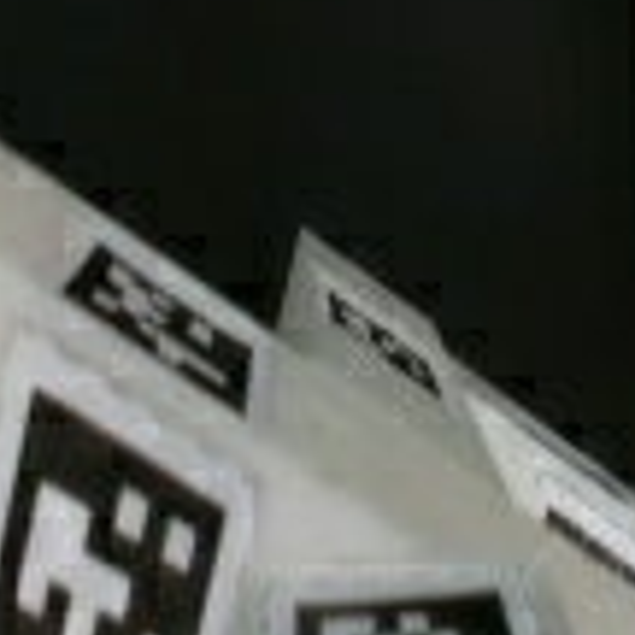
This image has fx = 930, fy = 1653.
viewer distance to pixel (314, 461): 95 mm
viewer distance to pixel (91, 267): 99 mm
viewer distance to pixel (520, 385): 193 mm
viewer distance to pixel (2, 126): 184 mm
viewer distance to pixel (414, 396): 145 mm
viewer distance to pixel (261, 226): 188 mm
